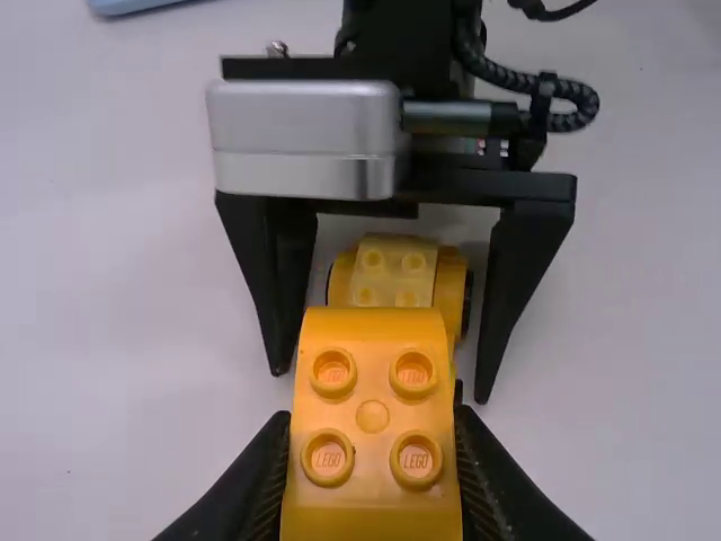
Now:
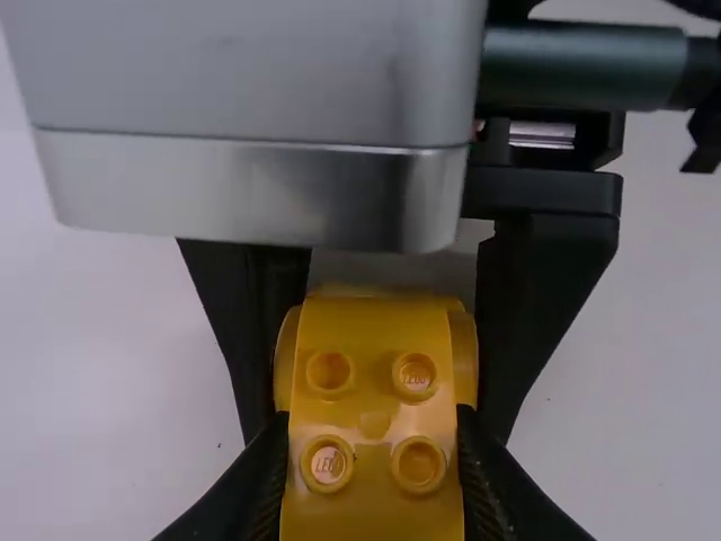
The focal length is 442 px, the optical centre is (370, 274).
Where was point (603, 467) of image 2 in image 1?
[554, 354]
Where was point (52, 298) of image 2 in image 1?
[149, 303]
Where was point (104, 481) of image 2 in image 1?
[210, 415]
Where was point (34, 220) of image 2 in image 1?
[125, 252]
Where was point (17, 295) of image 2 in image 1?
[125, 305]
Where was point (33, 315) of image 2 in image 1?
[139, 316]
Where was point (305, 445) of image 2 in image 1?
moved
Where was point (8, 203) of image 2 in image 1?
[104, 244]
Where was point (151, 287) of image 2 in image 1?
[218, 285]
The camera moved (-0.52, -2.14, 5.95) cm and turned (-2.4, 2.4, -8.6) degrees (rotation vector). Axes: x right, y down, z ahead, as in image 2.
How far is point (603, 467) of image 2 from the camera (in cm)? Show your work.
Same point in image 1: (554, 354)
Lens distortion: small
With the camera's turn undone = (554, 354) rotated by (2.4, -2.4, 8.6) degrees = (519, 359)
Disparity in y = 359 − 467 = -108 px
Pixels from centre = 359 − 274 = 85 px
Depth = (focal length × move down − pixels from centre × move ahead) / disparity = (442 × (-2.14) − 85 × 5.95) / (-108) = (-945.88 − 505.75) / (-108) = -1451.63 / (-108) = 13.4 cm
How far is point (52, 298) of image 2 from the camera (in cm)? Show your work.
Same point in image 1: (149, 303)
Lens distortion: small
With the camera's turn undone = (149, 303) rotated by (2.4, -2.4, 8.6) degrees = (125, 249)
Disparity in x = 125 − 52 = 73 px
Pixels from centre = 125 − 370 = -245 px
Depth = (focal length × move right − pixels from centre × move ahead) / disparity = (442 × (-0.52) − (-245) × 5.95) / 73 = (-229.84 − (-1457.75)) / 73 = 1227.91 / 73 = 16.8 cm
